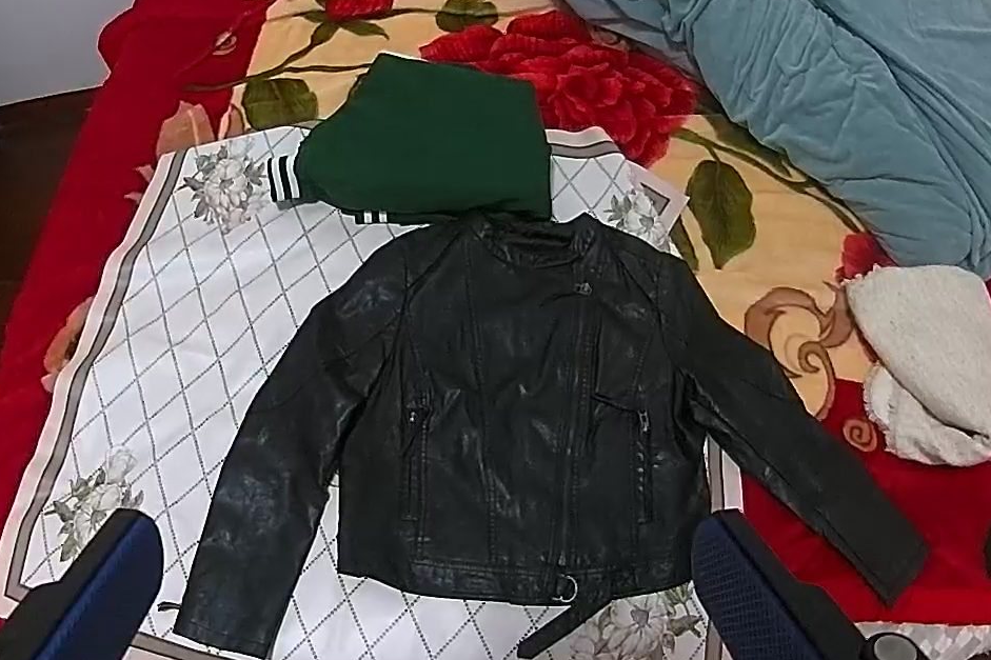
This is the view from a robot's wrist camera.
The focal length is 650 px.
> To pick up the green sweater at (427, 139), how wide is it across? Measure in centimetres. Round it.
33 cm
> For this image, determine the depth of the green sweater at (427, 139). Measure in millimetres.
856 mm
